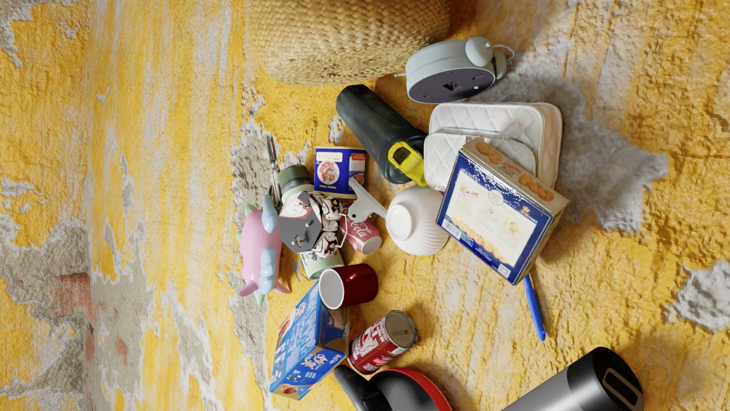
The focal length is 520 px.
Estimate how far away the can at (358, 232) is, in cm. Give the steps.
Edge pixels: (342, 206), (377, 249)
Actual span ≈ 10.2 cm
Span in the image = √((377 − 342)² + (249 − 206)²) = 55 px
Distance from the camera = focal length × actual span / span in the image = 520 × 10.2 / 55 = 96.4 cm
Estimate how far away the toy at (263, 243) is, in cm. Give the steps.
Edge pixels: (246, 206), (261, 303)
Actual span ≈ 21.8 cm
Span in the image = √((261 − 246)² + (303 − 206)²) = 98 px
Distance from the camera = focal length × actual span / span in the image = 520 × 21.8 / 98 = 115.7 cm
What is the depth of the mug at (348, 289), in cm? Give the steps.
Edge pixels: (319, 291), (378, 281)
Actual span ≈ 10.9 cm
Span in the image = √((378 − 319)² + (291 − 281)²) = 60 px
Distance from the camera = focal length × actual span / span in the image = 520 × 10.9 / 60 = 94.5 cm
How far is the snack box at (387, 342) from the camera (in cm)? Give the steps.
Edge pixels: (351, 366), (412, 319)
Actual span ≈ 13.3 cm
Span in the image = √((412 − 351)² + (366 − 319)²) = 77 px
Distance from the camera = focal length × actual span / span in the image = 520 × 13.3 / 77 = 89.8 cm
